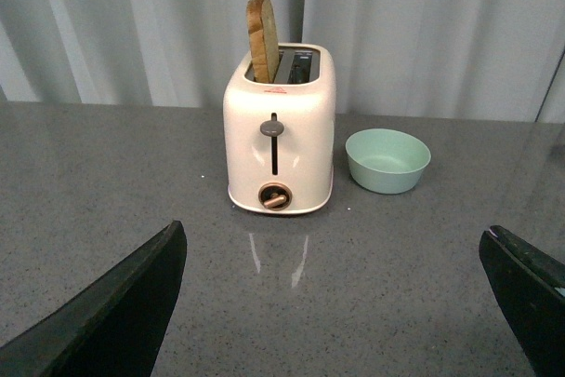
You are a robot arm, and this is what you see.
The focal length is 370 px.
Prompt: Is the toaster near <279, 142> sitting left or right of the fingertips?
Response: left

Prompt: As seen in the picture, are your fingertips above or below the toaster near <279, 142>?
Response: below

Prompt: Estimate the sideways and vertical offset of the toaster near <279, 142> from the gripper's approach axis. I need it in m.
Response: left by 0.027 / down by 0.115

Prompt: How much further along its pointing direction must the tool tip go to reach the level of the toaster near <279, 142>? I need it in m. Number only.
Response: 0.277

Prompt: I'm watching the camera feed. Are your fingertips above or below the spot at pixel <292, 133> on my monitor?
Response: below

